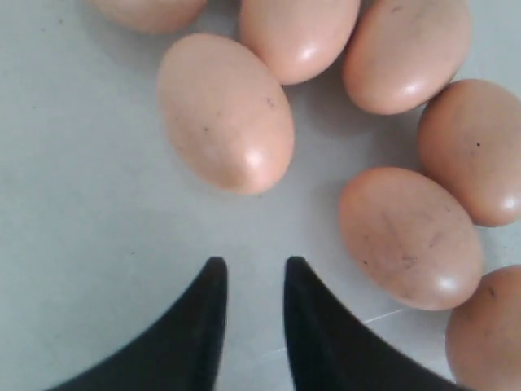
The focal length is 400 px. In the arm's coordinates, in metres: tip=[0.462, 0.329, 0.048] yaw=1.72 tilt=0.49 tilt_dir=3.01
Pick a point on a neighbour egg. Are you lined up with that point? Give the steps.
Neighbour egg: at (226, 110)
Going straight down, the gripper lands at: (240, 269)
Error right in the picture ≈ -0.012 m
Error up in the picture ≈ 0.051 m
Picture right, in the arm's axes = (cos(yaw), sin(yaw)) = (cos(1.72), sin(1.72)) = (-0.149, 0.989)
Picture up, in the arm's axes = (-sin(yaw), cos(yaw)) = (-0.989, -0.149)
Move = error right × picture right + error up × picture up = -0.012 × (-0.149, 0.989) + 0.051 × (-0.989, -0.149) = (-0.049, -0.019) m
New position = tip + move = (0.462, 0.329) + (-0.049, -0.019) = (0.413, 0.310) m
Length of the move = √((-0.049)² + (-0.019)²) = 0.053 m
Lined up (within 0.02 m)? 0.053 ≥ 0.02, so no
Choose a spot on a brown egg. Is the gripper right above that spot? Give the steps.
Brown egg: at (409, 45)
Going straight down, the gripper lands at: (240, 269)
Error right in the picture ≈ 0.050 m
Error up in the picture ≈ 0.078 m
Picture right, in the arm's axes = (cos(yaw), sin(yaw)) = (cos(1.72), sin(1.72)) = (-0.149, 0.989)
Picture up, in the arm's axes = (-sin(yaw), cos(yaw)) = (-0.989, -0.149)
Move = error right × picture right + error up × picture up = 0.050 × (-0.149, 0.989) + 0.078 × (-0.989, -0.149) = (-0.085, 0.038) m
New position = tip + move = (0.462, 0.329) + (-0.085, 0.038) = (0.377, 0.367) m
Length of the move = √((-0.085)² + 0.038²) = 0.093 m
Lined up (within 0.02 m)? 0.093 ≥ 0.02, so no
